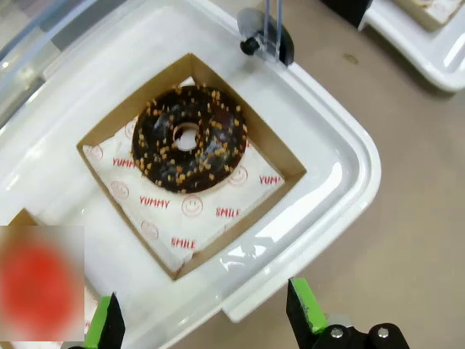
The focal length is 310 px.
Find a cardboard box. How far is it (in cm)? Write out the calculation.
Position in the image: (188, 67)
Edges: (131, 94), (244, 231)
Span in pixels = √((244 − 131)² + (231 − 94)²) = 178 px
Real span ≈ 14.6 cm
Distance from the camera = focal length × real span ÷ span in pixels = 310 × 14.6 ÷ 178 = 25.4 cm
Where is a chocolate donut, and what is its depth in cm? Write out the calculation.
Position in the image: (205, 109)
Edges: (132, 139), (246, 139)
Span in pixels = 246 − 132 = 114 px
Real span ≈ 8.9 cm
Distance from the camera = focal length × real span ÷ span in pixels = 310 × 8.9 ÷ 114 = 24.2 cm
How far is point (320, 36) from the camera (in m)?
0.26
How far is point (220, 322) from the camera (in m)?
0.24
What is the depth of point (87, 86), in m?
0.29
